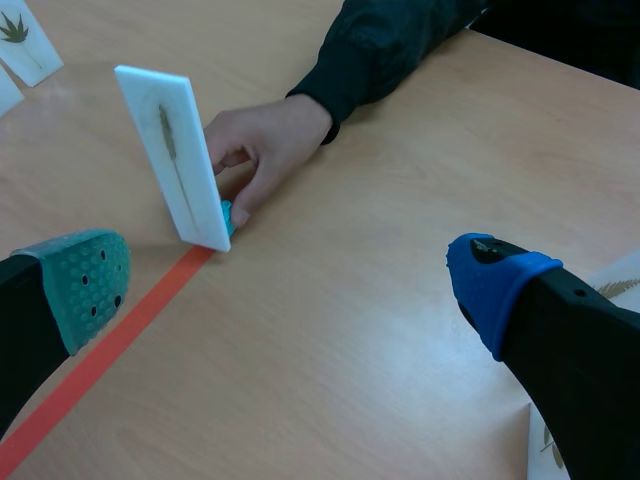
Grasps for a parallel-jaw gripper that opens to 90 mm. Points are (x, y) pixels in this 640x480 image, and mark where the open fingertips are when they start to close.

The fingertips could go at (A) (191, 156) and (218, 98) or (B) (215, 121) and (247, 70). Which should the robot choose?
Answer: A

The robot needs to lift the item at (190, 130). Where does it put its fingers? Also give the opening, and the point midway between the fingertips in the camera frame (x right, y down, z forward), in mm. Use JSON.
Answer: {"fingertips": [[111, 106], [216, 131]], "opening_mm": 74, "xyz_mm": [-105, -77, 252]}

